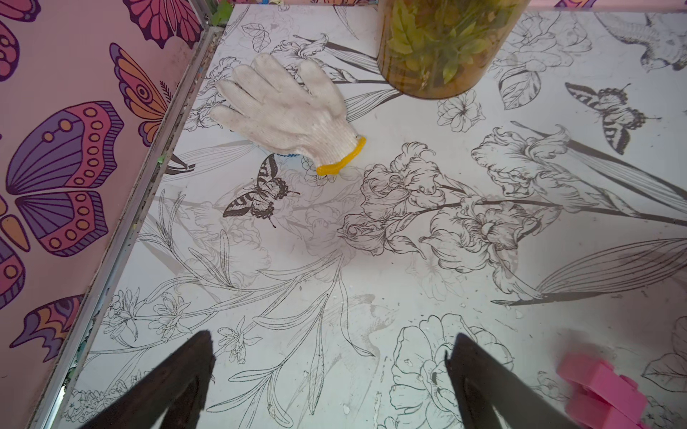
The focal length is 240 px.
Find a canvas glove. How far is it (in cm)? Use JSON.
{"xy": [290, 119], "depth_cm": 30.4}
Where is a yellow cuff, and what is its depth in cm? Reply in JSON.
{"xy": [332, 168], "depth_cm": 26.8}
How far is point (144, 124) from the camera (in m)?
0.37
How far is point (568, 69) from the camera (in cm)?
29.8
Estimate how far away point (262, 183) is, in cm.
29.2
